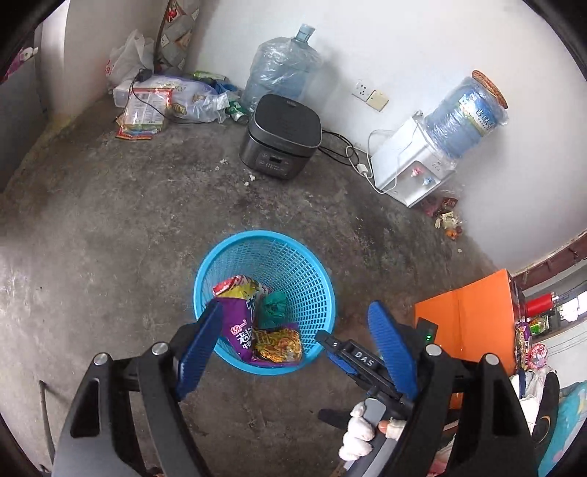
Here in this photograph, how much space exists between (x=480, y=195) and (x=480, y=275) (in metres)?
0.659

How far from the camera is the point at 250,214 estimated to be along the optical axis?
67.1 cm

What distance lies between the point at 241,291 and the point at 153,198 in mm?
398

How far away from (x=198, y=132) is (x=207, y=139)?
0.181ft

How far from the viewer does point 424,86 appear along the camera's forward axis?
2.362 ft

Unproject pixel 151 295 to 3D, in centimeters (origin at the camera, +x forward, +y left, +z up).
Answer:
(46.0, 34.3, -11.6)

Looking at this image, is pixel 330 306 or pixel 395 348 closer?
pixel 395 348

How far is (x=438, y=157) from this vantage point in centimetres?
77.5

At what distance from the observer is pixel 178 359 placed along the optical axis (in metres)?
0.070

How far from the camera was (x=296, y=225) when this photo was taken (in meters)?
0.727

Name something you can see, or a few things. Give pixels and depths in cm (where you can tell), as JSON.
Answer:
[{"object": "large water bottle", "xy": [279, 70]}, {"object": "white water dispenser", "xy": [415, 165]}, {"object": "teal crumpled wad", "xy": [273, 308], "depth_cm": 51.3}, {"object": "blue mesh basket", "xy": [316, 294]}, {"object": "yellow snack bag", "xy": [279, 343]}, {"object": "dark rice cooker", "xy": [281, 138], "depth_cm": 59.0}]

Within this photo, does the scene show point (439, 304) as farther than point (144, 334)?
Yes

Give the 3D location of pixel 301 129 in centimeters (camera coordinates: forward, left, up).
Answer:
(64.4, -2.4, 37.0)

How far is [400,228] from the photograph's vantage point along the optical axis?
0.990 m

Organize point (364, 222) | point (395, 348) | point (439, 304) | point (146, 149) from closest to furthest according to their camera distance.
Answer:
point (395, 348) → point (146, 149) → point (439, 304) → point (364, 222)

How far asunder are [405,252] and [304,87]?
83.4 centimetres

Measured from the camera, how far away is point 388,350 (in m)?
0.091

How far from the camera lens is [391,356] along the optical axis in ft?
0.283
